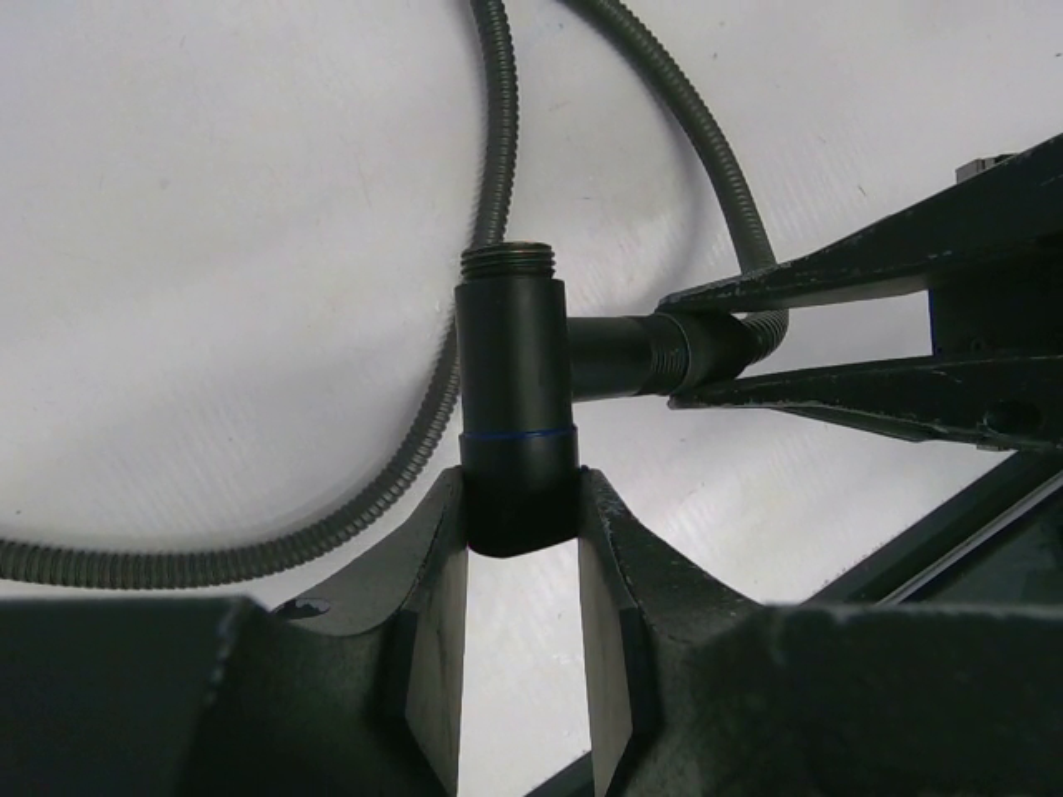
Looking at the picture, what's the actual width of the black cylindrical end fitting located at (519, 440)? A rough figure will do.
2 cm
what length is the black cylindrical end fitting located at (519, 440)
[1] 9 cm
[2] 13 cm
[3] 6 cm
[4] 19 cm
[3] 6 cm
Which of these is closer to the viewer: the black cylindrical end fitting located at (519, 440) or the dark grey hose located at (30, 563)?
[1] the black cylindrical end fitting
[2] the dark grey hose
[1] the black cylindrical end fitting
